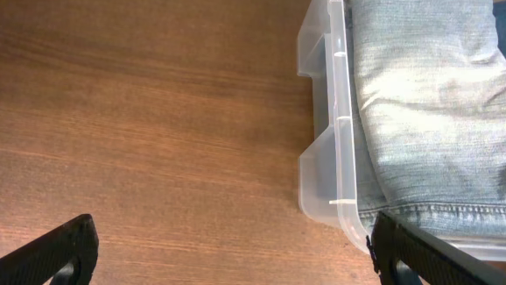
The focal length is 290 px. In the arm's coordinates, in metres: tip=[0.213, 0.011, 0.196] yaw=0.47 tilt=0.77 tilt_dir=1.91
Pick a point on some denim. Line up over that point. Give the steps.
Denim: pixel (435, 95)
Spot straight below the gripper: (210, 220)
Error right in the picture ≈ 0.184 m
Error up in the picture ≈ 0.105 m
Picture right, in the arm's axes = (cos(yaw), sin(yaw)) = (cos(0.47), sin(0.47)) = (0.892, 0.453)
Picture up, in the arm's axes = (-sin(yaw), cos(yaw)) = (-0.453, 0.892)
Move = error right × picture right + error up × picture up = 0.184 × (0.892, 0.453) + 0.105 × (-0.453, 0.892) = (0.117, 0.177) m
Goal = tip + move = (0.213, 0.011) + (0.117, 0.177) = (0.330, 0.188) m
Length of the move = √(0.117² + 0.177²) = 0.212 m
Lined up to begin with (within 0.02 m)? 0.212 ≥ 0.02, so no
